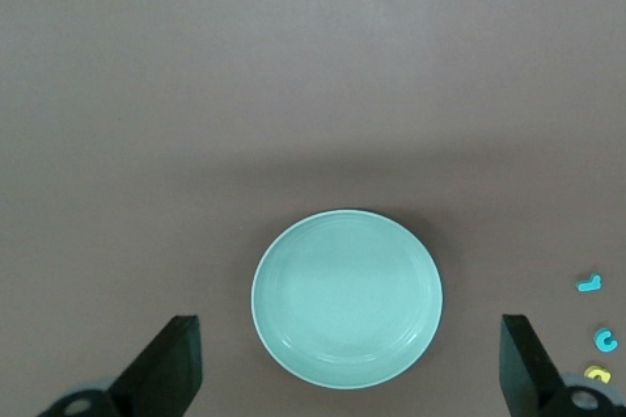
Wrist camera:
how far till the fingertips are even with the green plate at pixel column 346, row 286 37.2 centimetres
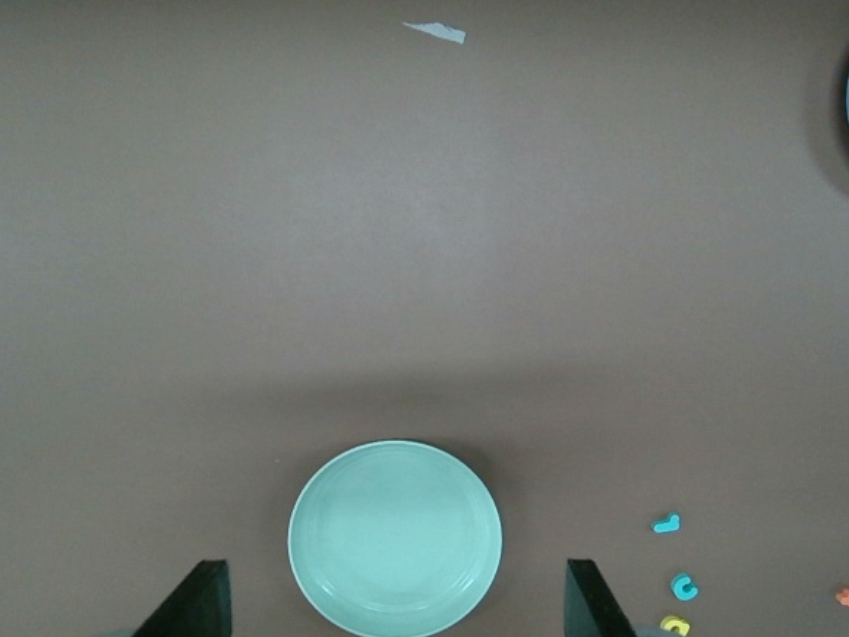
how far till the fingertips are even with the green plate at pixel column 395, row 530 37.1 centimetres
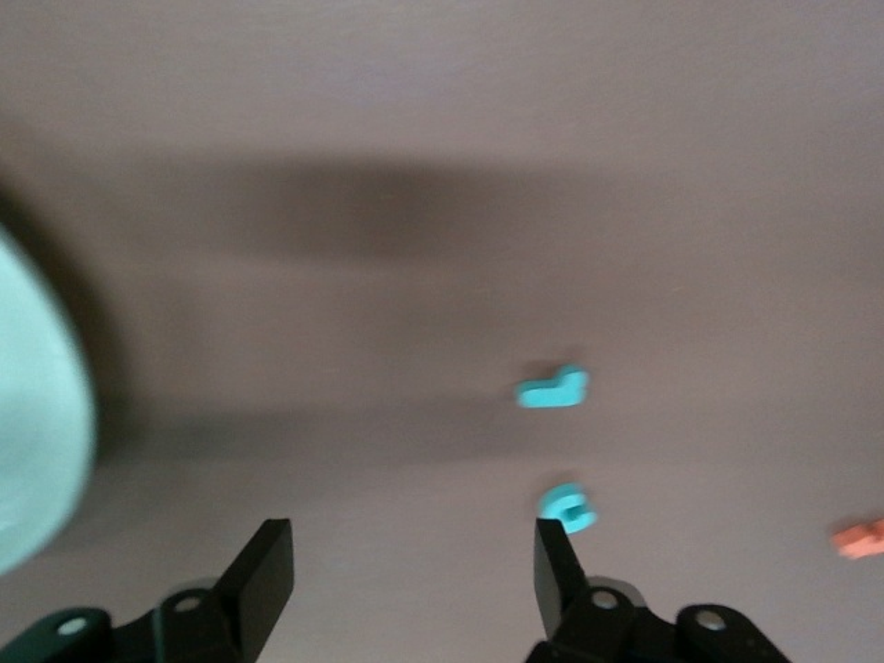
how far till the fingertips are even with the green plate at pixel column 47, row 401 3.0 centimetres
